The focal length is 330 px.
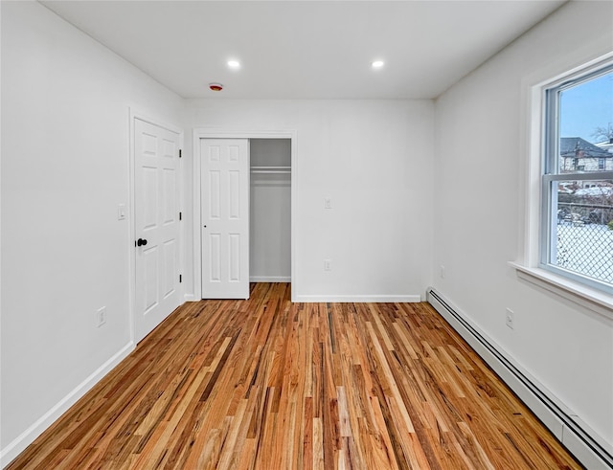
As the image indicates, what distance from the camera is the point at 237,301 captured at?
4211 mm

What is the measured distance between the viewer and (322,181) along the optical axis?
13.4ft

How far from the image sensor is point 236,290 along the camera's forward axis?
424 cm

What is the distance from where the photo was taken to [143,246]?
3.12m

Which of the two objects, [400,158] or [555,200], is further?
[400,158]

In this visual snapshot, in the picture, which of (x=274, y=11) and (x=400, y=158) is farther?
(x=400, y=158)

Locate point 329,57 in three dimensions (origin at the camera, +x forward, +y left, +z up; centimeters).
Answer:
(276, -19, 147)

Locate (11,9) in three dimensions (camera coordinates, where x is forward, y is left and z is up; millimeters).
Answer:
(1741, 1542, 1180)

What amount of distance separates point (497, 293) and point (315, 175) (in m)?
2.32

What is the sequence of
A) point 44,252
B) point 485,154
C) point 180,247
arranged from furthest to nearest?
point 180,247 → point 485,154 → point 44,252

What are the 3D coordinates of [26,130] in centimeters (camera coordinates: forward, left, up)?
(184, 154, 58)

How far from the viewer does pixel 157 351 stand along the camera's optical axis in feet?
9.39

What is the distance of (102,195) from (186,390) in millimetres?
1558

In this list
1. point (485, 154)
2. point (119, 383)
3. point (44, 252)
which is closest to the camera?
point (44, 252)

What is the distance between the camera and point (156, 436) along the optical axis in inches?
72.8

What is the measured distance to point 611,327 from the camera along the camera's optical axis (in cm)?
161

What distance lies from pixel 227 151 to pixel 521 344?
3.52 metres

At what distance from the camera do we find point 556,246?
2186 mm

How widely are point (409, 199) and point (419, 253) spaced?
0.68 meters

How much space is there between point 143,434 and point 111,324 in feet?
3.53

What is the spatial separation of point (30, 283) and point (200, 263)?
2299mm

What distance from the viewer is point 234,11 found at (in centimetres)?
209

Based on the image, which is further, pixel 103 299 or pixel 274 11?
pixel 103 299
